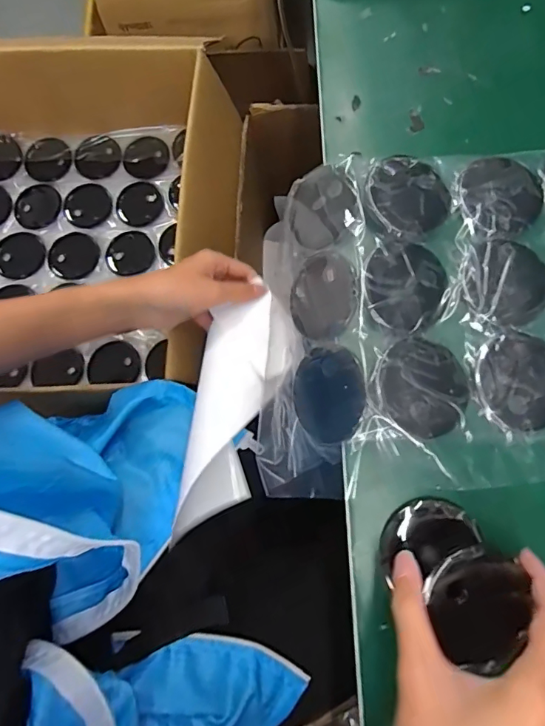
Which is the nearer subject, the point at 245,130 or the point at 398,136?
the point at 398,136

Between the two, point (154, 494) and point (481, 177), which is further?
point (154, 494)

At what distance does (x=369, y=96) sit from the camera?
40.0cm

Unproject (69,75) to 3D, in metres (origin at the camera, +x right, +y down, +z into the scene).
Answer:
(-0.294, -0.425, 0.642)

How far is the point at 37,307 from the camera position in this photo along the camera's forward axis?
42.6 centimetres

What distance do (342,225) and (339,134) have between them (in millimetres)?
107

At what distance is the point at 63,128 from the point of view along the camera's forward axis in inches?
29.77

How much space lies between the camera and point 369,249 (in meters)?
0.36

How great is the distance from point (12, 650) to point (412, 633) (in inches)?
11.26

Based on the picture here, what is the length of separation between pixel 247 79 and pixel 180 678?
3.230 ft

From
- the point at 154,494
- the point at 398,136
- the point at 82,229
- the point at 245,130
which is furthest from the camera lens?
the point at 82,229

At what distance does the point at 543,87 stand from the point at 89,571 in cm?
60.5

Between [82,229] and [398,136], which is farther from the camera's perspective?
[82,229]

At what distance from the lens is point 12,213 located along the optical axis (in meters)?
0.76

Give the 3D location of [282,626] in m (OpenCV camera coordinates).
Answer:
(0.015, 0.257, 0.498)

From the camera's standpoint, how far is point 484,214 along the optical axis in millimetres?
365

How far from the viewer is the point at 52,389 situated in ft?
1.75

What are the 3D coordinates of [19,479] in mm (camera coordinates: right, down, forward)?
(-164, 72, 336)

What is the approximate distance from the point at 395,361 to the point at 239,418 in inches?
6.62

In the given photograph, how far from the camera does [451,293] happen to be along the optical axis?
1.179ft

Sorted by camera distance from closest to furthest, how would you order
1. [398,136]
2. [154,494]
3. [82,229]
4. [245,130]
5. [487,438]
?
[487,438] < [398,136] < [154,494] < [245,130] < [82,229]

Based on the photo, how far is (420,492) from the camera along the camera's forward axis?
13.65 inches

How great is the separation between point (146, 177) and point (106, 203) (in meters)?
0.08
